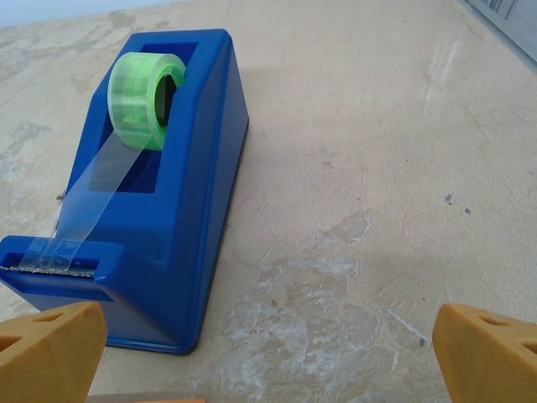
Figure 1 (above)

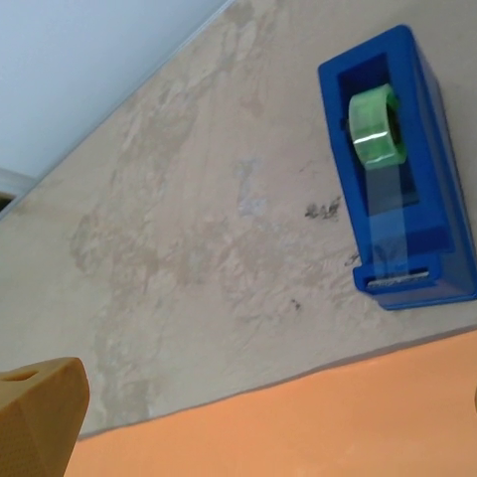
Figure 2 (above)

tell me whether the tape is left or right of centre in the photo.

right

